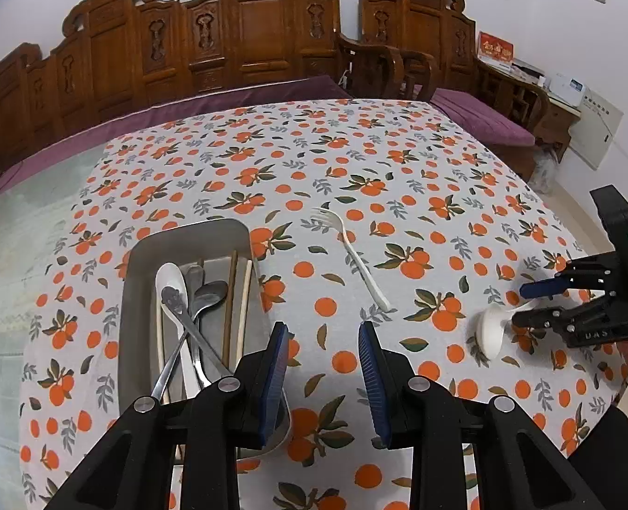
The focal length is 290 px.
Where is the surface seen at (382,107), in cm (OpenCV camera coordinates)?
(16.6, -36.3, 62.4)

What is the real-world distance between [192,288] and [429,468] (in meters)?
0.268

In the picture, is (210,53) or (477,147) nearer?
(477,147)

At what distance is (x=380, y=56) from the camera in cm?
72.3

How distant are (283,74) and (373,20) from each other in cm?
52.4

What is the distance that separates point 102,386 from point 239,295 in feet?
0.574

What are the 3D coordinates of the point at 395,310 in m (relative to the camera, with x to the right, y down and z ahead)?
(0.079, 0.054, 0.268)

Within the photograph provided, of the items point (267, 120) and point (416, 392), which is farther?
point (267, 120)

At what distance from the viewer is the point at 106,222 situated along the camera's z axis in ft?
1.129

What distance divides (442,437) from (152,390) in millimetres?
239

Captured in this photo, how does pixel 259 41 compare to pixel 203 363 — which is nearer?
pixel 203 363

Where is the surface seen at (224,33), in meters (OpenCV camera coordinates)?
(-0.393, -0.949, 0.913)

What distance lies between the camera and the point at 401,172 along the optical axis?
42.8 cm

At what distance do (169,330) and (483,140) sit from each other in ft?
3.561

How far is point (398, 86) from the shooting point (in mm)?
709

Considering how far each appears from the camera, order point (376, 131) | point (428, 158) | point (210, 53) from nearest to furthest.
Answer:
point (428, 158) < point (376, 131) < point (210, 53)

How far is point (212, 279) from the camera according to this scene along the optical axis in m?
0.284

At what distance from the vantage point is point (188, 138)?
502mm

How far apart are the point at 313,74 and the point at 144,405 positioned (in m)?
1.351

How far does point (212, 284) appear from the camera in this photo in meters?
0.276

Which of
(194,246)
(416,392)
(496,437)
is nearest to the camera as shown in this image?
(496,437)

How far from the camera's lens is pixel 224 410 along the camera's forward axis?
0.069 metres

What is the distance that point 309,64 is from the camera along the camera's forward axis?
1.081 m
